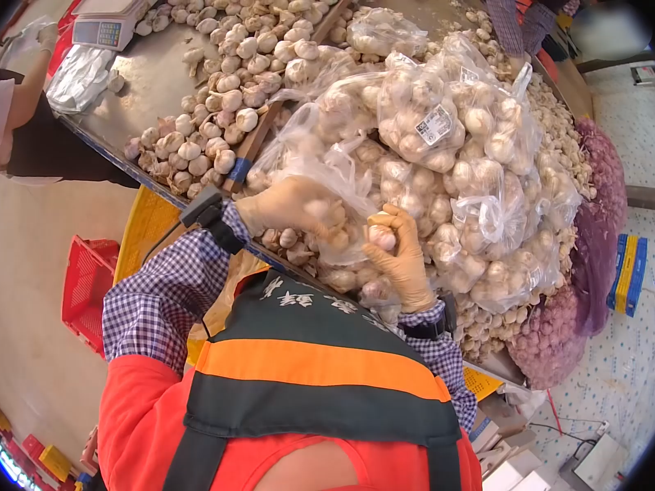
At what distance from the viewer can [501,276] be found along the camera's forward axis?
1.226 feet

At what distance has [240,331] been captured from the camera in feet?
0.738

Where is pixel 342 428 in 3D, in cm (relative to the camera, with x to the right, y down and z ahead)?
(1.2, 13.8, 15.3)

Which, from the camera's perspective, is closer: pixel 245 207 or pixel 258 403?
pixel 258 403

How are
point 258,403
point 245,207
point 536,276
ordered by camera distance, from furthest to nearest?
1. point 536,276
2. point 245,207
3. point 258,403

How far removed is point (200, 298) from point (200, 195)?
14.6 cm

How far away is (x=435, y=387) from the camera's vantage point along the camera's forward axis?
0.718 feet

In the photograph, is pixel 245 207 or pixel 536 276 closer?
pixel 245 207

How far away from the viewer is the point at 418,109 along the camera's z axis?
30.5cm

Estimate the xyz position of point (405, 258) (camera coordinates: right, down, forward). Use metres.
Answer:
(0.109, 0.018, 0.344)

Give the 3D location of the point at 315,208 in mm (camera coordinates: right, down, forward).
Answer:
(-19, -56, 380)

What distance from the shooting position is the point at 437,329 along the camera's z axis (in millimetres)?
351

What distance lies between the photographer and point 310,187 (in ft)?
1.217

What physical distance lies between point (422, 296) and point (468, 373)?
797 millimetres

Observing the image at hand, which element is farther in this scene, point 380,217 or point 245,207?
point 380,217

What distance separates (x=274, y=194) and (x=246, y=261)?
0.462m

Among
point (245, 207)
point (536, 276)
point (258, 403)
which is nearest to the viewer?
point (258, 403)

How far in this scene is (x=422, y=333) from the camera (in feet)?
1.181

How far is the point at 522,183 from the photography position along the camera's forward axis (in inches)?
14.00

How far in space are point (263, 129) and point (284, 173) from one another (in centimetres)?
11.4

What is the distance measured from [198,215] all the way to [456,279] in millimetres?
438

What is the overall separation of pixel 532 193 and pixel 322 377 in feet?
1.544

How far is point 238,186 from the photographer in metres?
0.433
